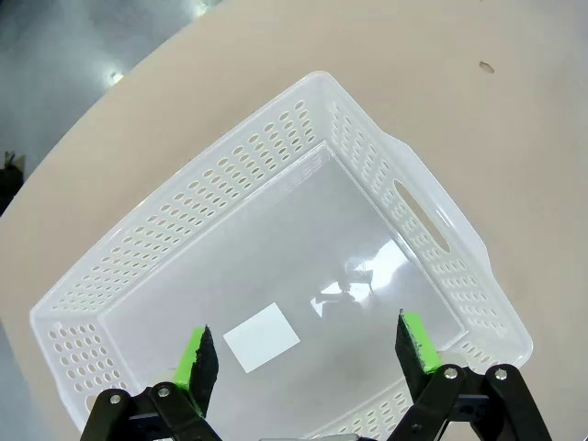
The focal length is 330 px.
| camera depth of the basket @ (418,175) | 16.9 cm |
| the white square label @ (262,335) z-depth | 24.2 cm |
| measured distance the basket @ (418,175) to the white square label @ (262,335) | 16.0 cm |
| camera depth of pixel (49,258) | 28.5 cm |
